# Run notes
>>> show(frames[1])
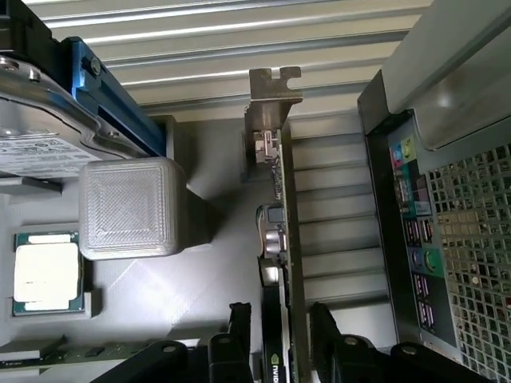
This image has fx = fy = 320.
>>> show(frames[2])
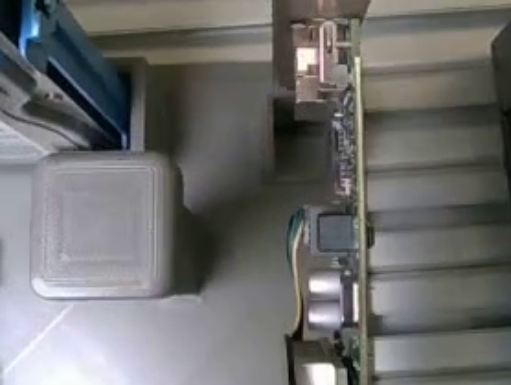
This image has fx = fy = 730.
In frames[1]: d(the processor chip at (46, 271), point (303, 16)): 26.8 centimeters.
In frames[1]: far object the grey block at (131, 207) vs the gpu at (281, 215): The gpu.
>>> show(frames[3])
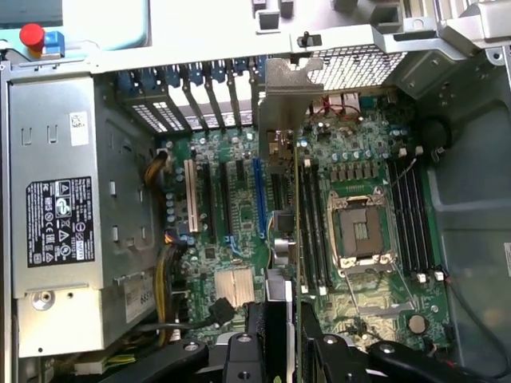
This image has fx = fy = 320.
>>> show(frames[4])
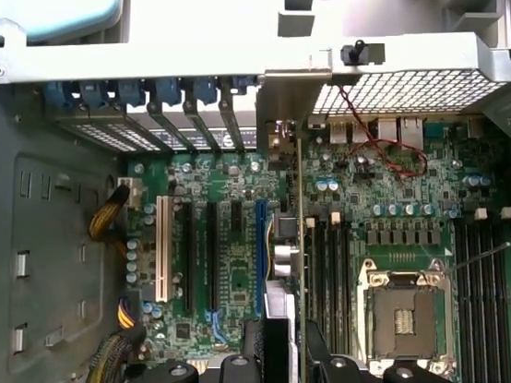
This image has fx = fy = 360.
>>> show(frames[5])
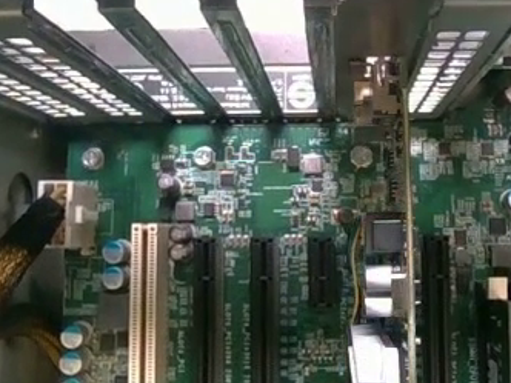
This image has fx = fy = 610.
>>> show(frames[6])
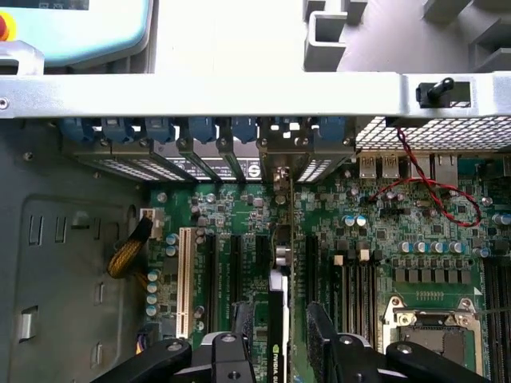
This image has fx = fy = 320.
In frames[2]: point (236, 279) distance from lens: 27.7 centimeters.
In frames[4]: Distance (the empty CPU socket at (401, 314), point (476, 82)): 18.5 centimeters.
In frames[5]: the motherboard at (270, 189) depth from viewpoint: 22.7 centimeters.
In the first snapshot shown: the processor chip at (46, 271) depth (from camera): 20.6 centimeters.
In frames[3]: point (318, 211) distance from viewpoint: 37.8 centimeters.
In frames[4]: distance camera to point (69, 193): 23.8 centimeters.
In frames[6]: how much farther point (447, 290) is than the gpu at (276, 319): 6.9 centimeters.
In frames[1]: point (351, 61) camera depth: 24.7 centimeters.
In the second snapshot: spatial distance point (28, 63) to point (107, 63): 6.4 centimeters.
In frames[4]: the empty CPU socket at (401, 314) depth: 29.6 centimeters.
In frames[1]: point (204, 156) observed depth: 23.2 centimeters.
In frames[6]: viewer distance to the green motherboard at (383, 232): 25.8 centimeters.
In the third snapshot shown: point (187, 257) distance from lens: 37.6 centimeters.
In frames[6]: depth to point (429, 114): 11.6 centimeters.
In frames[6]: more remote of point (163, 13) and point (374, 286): Point (163, 13).
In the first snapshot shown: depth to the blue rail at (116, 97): 13.2 centimeters.
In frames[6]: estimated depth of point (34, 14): 27.0 centimeters.
